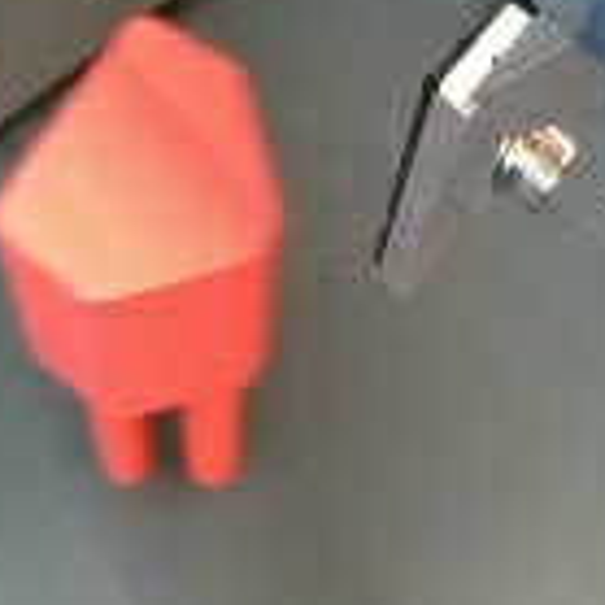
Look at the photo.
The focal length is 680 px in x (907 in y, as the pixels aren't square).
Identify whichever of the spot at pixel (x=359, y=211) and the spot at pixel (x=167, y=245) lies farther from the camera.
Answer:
spot at pixel (x=359, y=211)
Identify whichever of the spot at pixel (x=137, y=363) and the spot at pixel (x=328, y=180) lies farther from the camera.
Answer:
spot at pixel (x=328, y=180)
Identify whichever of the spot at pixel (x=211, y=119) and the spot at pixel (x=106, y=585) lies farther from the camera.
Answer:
spot at pixel (x=106, y=585)
